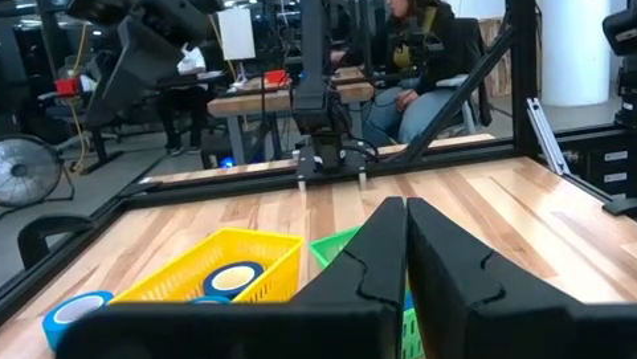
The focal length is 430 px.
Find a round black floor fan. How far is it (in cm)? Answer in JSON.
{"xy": [17, 170], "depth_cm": 318.9}
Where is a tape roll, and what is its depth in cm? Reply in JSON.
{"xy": [70, 304], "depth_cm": 42.6}
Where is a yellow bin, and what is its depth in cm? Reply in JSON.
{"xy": [229, 247], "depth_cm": 48.0}
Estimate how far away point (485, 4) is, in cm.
427.8
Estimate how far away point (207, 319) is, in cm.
3.5
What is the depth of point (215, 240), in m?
0.472
